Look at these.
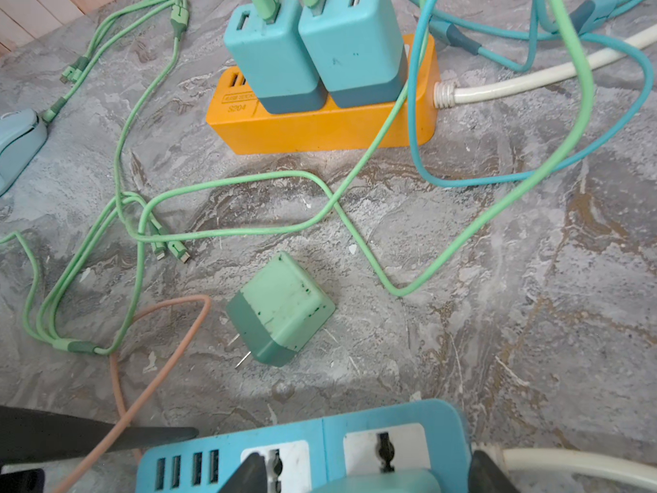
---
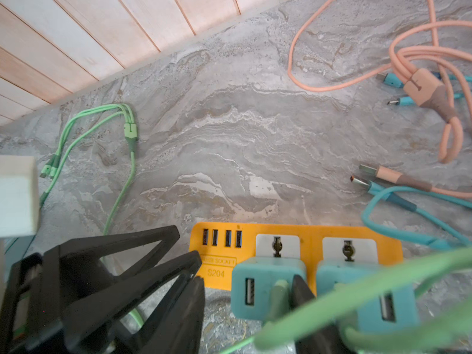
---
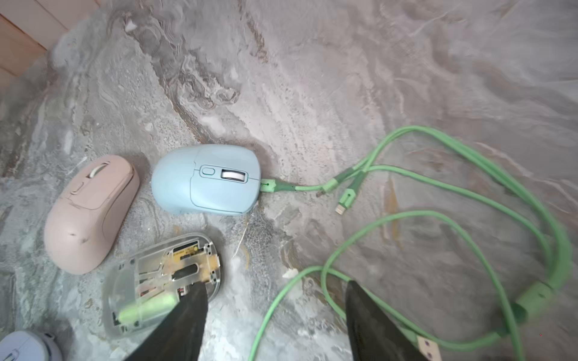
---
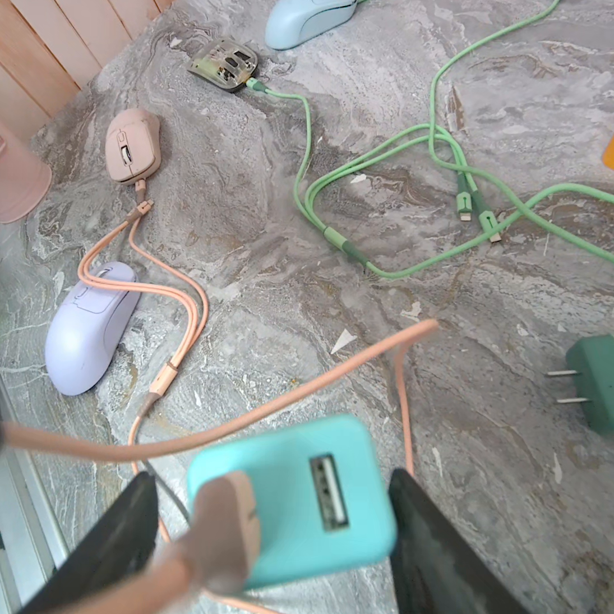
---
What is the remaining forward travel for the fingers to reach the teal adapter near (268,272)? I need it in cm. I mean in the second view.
0.6
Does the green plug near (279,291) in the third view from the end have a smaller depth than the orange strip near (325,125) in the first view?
yes
